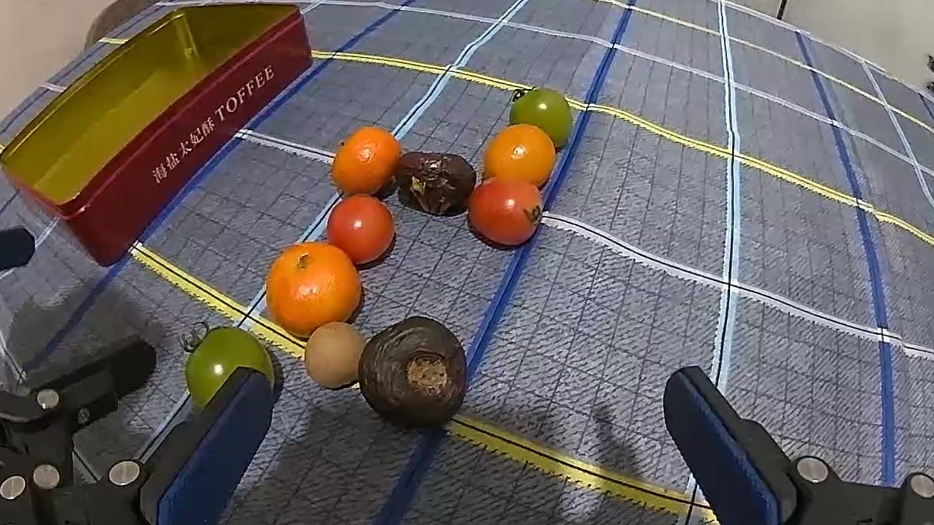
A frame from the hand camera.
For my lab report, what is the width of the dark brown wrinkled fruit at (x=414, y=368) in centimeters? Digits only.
3.8

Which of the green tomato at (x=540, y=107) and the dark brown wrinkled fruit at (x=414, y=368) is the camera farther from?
green tomato

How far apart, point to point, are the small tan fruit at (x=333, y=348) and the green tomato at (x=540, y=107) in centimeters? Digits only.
16.5

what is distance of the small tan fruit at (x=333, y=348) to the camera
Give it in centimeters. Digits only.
16.5

